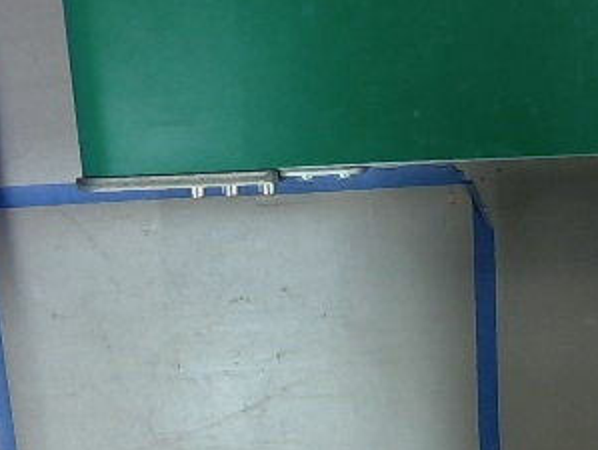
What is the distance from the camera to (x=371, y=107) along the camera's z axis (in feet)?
1.190

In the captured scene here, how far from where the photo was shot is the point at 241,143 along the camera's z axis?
1.215 feet

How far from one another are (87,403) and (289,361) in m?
0.102

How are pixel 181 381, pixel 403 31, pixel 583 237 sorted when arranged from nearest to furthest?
pixel 403 31 → pixel 583 237 → pixel 181 381

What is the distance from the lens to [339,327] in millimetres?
447

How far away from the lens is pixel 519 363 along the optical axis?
43.9cm

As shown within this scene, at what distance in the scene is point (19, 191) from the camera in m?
0.457

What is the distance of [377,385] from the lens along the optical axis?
448 millimetres

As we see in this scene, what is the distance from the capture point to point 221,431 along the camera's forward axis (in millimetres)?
460

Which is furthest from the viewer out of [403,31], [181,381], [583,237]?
[181,381]

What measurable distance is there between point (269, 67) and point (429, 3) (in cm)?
6.6

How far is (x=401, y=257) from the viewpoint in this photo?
44.0 centimetres

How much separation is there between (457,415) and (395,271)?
7.8cm

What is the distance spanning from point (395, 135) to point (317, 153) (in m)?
0.031

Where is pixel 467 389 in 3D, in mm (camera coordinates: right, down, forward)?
(82, 80, 443)

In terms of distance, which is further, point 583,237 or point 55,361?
point 55,361

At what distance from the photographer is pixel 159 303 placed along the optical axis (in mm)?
456

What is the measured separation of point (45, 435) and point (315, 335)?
0.473 ft

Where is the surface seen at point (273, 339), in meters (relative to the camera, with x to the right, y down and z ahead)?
(-0.013, 0.055, 0.451)

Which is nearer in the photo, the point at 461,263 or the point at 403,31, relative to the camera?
the point at 403,31

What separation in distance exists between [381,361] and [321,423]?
0.044 m

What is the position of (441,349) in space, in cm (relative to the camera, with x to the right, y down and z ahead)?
(6.9, 6.0, 44.3)

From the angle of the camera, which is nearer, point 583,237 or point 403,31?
point 403,31
